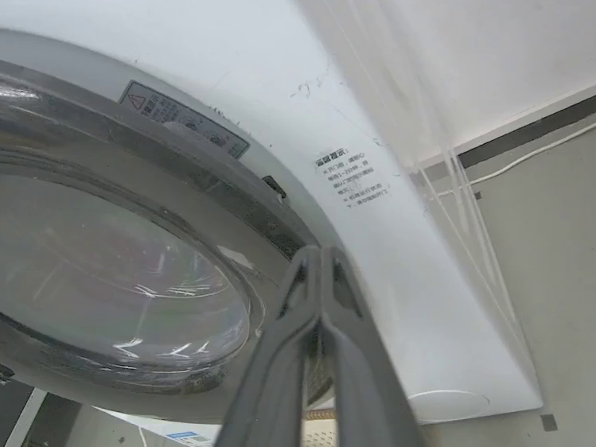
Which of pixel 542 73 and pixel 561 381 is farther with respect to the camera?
pixel 542 73

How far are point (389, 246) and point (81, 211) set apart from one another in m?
0.26

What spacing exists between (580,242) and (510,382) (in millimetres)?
330

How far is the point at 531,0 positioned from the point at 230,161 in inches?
27.03

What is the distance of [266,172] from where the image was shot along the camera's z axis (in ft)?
0.84

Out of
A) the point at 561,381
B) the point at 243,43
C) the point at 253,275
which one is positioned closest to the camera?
the point at 243,43

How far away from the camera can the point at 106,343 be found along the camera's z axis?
18.69 inches

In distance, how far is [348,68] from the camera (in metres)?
0.21

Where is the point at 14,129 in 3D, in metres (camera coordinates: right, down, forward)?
(-0.132, -0.044, 0.185)

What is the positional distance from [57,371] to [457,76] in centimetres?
79.1

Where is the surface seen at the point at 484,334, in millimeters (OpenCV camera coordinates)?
(177, 105, 362)

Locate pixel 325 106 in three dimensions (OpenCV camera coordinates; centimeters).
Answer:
(1.5, -6.5, 21.9)

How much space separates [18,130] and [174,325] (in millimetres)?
313

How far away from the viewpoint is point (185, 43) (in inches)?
8.03

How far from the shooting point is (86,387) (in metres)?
0.48

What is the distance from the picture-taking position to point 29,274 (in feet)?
1.34

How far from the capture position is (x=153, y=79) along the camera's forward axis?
225 mm

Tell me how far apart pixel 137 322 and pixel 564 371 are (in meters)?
0.57

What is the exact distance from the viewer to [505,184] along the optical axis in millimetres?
792

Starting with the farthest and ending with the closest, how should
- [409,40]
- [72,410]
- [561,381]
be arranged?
1. [72,410]
2. [409,40]
3. [561,381]

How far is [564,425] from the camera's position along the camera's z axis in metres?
0.48

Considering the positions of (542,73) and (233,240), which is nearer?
(233,240)

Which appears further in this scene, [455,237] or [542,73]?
[542,73]
